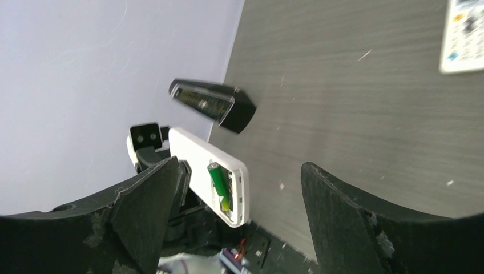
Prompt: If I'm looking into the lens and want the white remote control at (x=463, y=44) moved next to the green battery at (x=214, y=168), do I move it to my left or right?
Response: right

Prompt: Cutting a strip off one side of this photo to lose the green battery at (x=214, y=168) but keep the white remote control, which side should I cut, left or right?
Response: left

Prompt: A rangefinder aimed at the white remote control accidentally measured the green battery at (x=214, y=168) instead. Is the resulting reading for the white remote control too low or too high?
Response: too low

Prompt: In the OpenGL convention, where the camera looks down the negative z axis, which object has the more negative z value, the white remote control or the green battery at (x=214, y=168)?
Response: the white remote control

